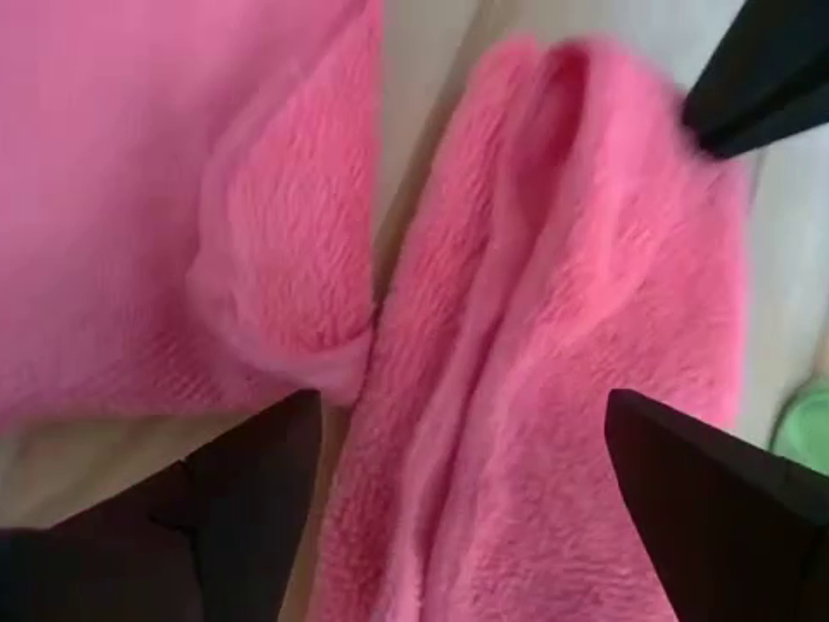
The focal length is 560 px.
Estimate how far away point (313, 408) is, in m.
0.106
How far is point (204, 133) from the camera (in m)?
0.108
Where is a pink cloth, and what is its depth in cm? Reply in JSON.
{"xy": [126, 149], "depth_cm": 10.1}
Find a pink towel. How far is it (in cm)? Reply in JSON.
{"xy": [565, 299], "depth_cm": 11.7}
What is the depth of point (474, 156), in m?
0.129
